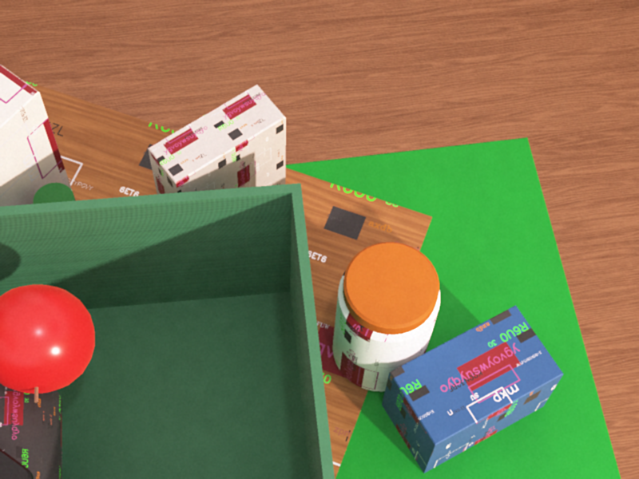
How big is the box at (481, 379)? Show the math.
True size ≈ 13.1 cm
Opposite edges: (396, 428), (543, 345)
Apparent size = √((543 − 396)² + (428 − 345)²) = 169 px
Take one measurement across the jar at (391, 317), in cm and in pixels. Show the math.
True size ≈ 7.1 cm
Opposite edges: (336, 311), (434, 322)
Apparent size = √((434 − 336)² + (322 − 311)²) = 99 px
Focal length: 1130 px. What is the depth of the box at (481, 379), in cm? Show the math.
Distance from the camera = focal length × true size ÷ apparent size = 1130 × 13.1 ÷ 169 = 87.6 cm
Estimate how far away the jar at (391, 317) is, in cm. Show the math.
Distance from the camera = focal length × true size ÷ apparent size = 1130 × 7.1 ÷ 99 = 81.0 cm
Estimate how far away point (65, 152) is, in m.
1.001
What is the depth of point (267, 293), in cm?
94.0
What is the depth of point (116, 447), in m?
0.877
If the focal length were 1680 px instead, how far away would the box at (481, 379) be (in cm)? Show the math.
Distance from the camera = focal length × true size ÷ apparent size = 1680 × 13.1 ÷ 169 = 130.2 cm
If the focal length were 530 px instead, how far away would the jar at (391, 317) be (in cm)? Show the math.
Distance from the camera = focal length × true size ÷ apparent size = 530 × 7.1 ÷ 99 = 38.0 cm
